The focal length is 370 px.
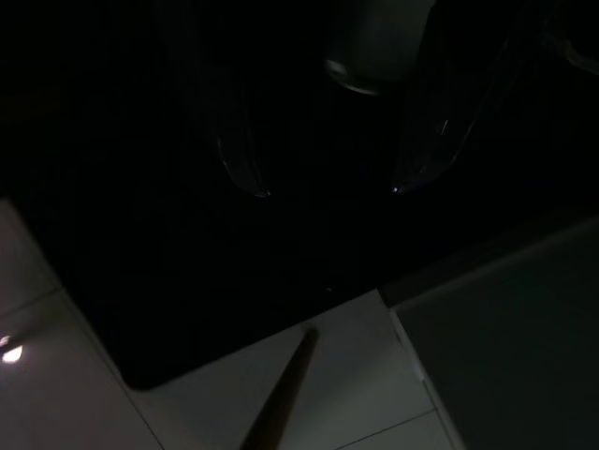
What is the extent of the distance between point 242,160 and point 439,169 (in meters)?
0.047

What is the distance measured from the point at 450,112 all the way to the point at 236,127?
0.141 feet

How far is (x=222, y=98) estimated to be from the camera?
0.068 metres

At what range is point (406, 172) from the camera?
0.097 meters

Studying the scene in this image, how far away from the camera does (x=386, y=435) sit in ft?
2.881

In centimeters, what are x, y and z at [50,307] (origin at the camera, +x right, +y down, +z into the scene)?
(-56.8, 17.4, 82.8)

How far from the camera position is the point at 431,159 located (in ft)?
0.286

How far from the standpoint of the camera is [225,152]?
0.267 feet

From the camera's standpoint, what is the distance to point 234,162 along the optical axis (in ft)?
0.278

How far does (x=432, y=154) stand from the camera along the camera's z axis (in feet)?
0.280

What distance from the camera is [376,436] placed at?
34.62 inches

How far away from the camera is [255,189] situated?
96 millimetres

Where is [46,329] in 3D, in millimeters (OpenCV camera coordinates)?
(-585, 227, 840)

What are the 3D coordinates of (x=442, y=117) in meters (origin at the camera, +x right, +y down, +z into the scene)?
(0.029, -0.023, 0.075)
